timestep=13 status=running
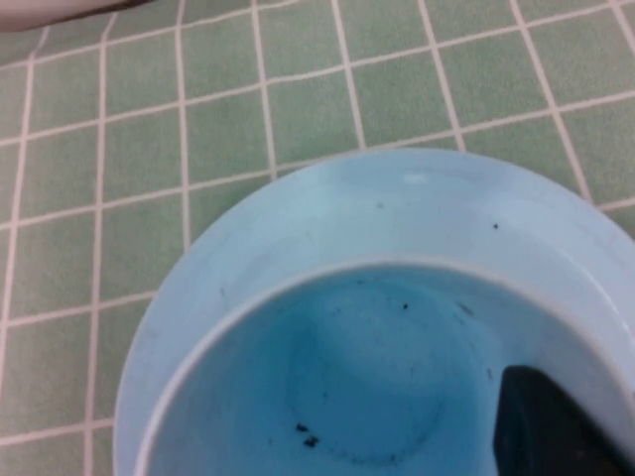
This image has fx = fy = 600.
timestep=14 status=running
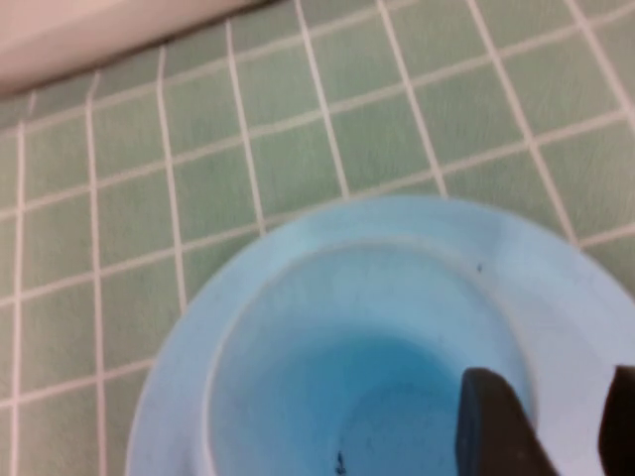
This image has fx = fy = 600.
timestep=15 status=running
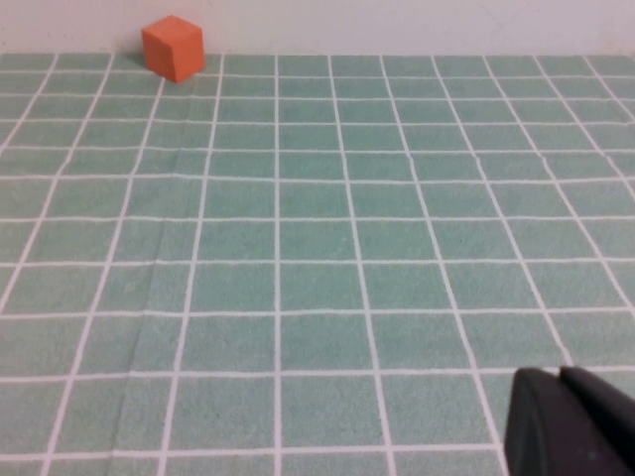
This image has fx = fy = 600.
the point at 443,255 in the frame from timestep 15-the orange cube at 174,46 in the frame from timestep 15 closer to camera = point at 443,255 in the frame from timestep 15
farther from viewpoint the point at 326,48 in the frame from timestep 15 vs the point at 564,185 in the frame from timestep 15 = point at 326,48 in the frame from timestep 15
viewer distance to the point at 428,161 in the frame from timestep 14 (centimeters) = 27.5
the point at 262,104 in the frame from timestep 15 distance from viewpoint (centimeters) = 49.5
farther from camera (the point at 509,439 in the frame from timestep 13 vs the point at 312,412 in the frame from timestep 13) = point at 312,412 in the frame from timestep 13
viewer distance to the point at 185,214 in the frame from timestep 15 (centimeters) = 38.1
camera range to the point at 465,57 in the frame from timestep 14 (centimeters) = 29.4
